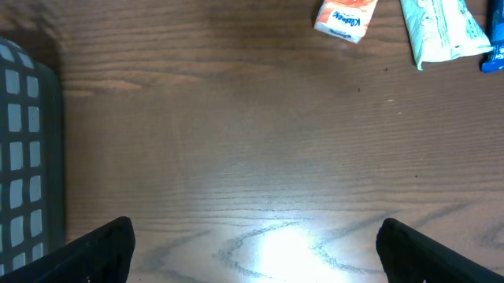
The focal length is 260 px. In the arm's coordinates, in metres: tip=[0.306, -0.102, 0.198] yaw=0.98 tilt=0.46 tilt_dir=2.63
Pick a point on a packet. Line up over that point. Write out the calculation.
Packet: at (449, 38)
Spot straight below the gripper: (259, 170)
Error right in the picture ≈ 0.200 m
Error up in the picture ≈ 0.147 m
Picture right, in the arm's axes = (cos(yaw), sin(yaw)) = (cos(0.98), sin(0.98)) = (0.557, 0.830)
Picture up, in the arm's axes = (-sin(yaw), cos(yaw)) = (-0.830, 0.557)
Move = error right × picture right + error up × picture up = 0.200 × (0.557, 0.830) + 0.147 × (-0.830, 0.557) = (-0.011, 0.248) m
Goal = tip + move = (0.306, -0.102) + (-0.011, 0.248) = (0.295, 0.146) m
Length of the move = √((-0.011)² + 0.248²) = 0.248 m
Lined up before the move (within 0.02 m)? 0.248 ≥ 0.02, so no
